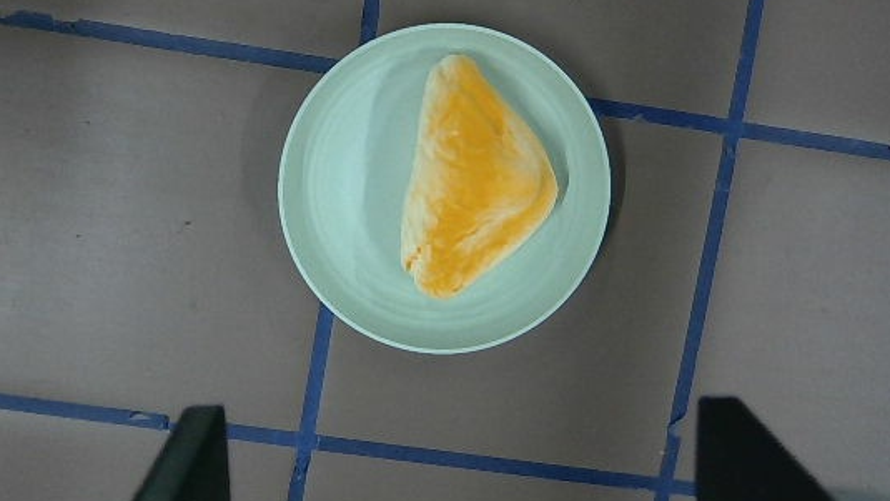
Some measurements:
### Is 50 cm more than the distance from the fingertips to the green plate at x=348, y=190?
Yes.

